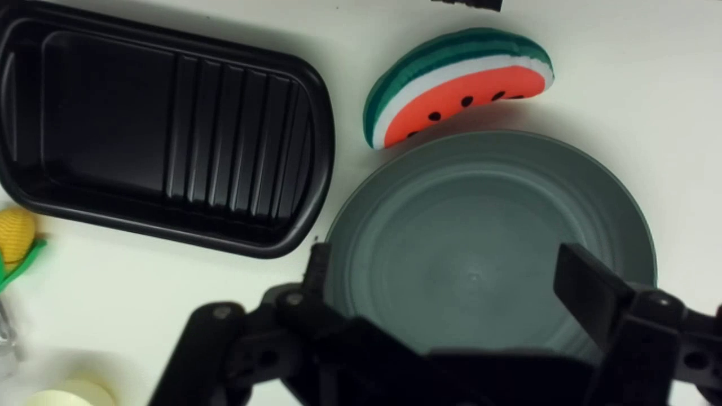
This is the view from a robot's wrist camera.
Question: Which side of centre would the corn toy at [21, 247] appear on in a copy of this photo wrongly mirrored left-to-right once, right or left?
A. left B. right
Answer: B

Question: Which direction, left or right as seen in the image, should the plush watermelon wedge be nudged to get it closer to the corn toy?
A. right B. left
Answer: B

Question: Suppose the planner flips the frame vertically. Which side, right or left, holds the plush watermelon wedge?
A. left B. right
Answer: B

